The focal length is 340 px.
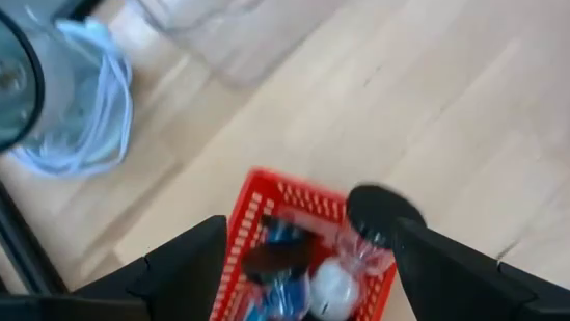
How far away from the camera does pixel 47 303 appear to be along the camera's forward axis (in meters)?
0.035

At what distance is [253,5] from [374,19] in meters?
0.123

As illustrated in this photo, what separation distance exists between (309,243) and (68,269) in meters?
0.252

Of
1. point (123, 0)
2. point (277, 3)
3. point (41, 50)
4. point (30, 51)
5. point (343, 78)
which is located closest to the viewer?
point (30, 51)

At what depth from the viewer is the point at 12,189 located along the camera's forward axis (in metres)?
0.360

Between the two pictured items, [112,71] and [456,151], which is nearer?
[456,151]

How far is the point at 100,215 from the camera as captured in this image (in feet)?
1.071

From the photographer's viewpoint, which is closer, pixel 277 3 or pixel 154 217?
pixel 154 217

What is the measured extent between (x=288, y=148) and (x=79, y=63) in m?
0.198

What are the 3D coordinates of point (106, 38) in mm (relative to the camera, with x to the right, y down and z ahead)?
(-175, -119, 327)

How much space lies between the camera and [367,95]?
298 mm

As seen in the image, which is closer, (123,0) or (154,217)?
(154,217)

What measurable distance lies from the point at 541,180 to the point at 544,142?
2.9 cm

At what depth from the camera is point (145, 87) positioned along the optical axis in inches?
13.94

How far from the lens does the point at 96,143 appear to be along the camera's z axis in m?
0.327

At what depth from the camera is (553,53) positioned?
272 mm

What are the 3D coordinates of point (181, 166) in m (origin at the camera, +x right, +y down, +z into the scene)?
(-0.100, 0.006, 0.320)

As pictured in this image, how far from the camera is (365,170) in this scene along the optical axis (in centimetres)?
28.0

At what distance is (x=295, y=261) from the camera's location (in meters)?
0.203

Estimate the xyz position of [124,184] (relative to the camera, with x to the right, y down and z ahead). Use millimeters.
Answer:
(-160, 24, 330)

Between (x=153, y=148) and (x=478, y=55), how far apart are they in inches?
12.04

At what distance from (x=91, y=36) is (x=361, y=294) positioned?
0.325 m

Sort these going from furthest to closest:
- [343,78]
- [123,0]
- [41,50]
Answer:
1. [123,0]
2. [343,78]
3. [41,50]
